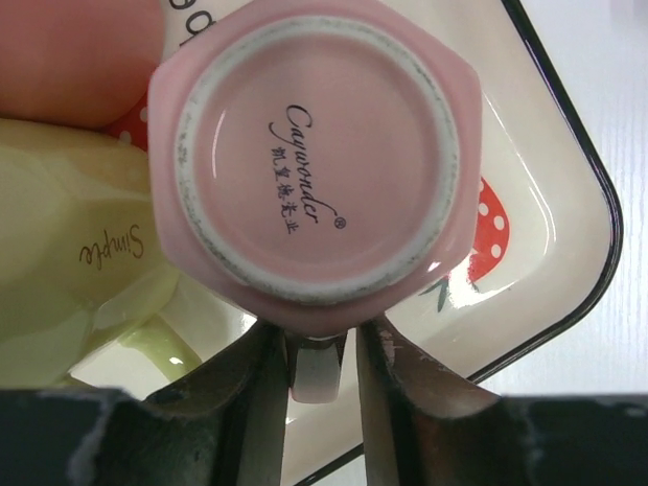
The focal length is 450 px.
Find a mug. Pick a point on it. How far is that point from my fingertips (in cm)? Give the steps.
Where the fingertips would meet: at (323, 308), depth ≈ 14.9 cm
Mug: at (314, 110), depth ≈ 8.7 cm
Ahead = object depth - fingertip depth = 8.7 - 14.9 = -6.2 cm
Right of the fingertips ≈ -0.1 cm
Down from the fingertips ≈ -4.6 cm
Distance = √(ahead² + right² + down²) = √((-6.2)² + (-0.1)² + (-4.6)²) = 7.7 cm
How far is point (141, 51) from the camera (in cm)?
16.4
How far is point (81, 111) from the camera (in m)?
0.149
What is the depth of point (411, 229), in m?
0.088
